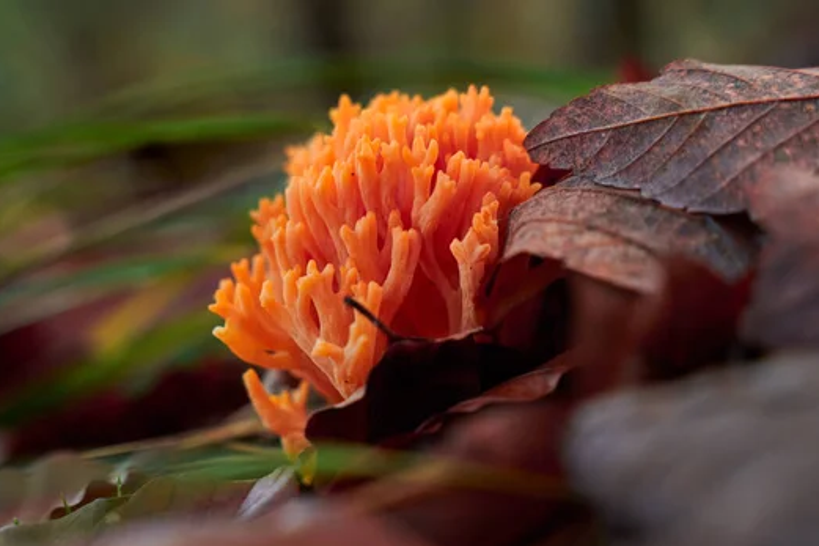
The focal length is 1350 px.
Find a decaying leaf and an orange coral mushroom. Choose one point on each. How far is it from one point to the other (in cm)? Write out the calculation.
Decaying leaf: at (620, 236), depth: about 23.3 cm
Orange coral mushroom: at (371, 241), depth: about 26.0 cm
Offset across the image: about 4.4 cm
Depth offset = 26.0 - 23.3 = 2.7 cm
Distance = sqrt(offset across the image^2 + depth offset^2) = sqrt(4.4^2 + 2.7^2) = 5.2 cm
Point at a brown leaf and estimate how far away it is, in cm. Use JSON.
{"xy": [426, 387], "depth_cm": 24.9}
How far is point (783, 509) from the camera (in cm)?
16.5
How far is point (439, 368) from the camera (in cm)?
25.0
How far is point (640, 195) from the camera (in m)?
0.243
